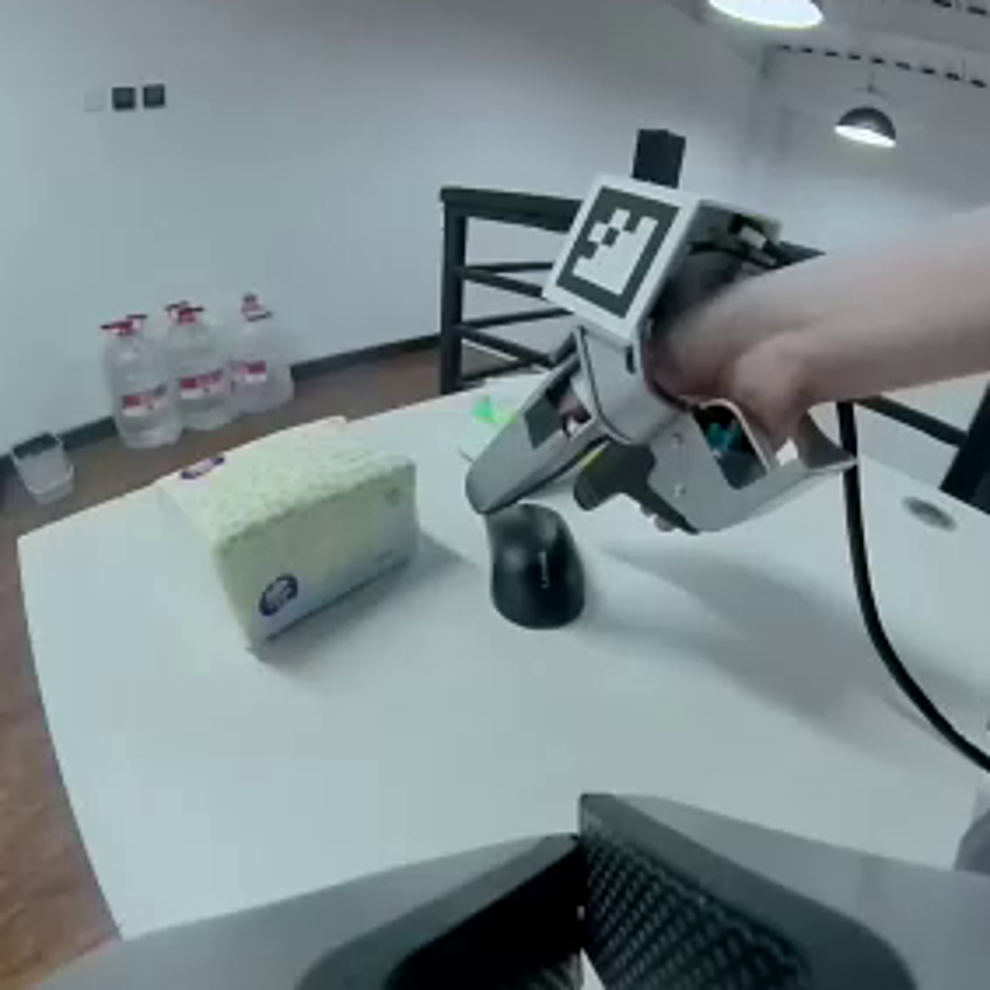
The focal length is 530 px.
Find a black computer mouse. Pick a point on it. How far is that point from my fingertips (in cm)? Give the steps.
Where the fingertips would meet: pixel (593, 796), depth ~ 11.0 cm
Black computer mouse: pixel (536, 568), depth ~ 32.3 cm
Forward = object depth - fingertip depth = 32.3 - 11.0 = 21.3 cm
Right of the fingertips ~ -2.1 cm
Down from the fingertips ~ -4.4 cm
Total distance = sqrt(forward**2 + right**2 + down**2) = sqrt(21.3**2 + (-2.1)**2 + (-4.4)**2) = 21.9 cm
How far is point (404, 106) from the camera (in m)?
2.096
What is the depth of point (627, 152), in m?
3.207
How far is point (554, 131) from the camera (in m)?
2.735
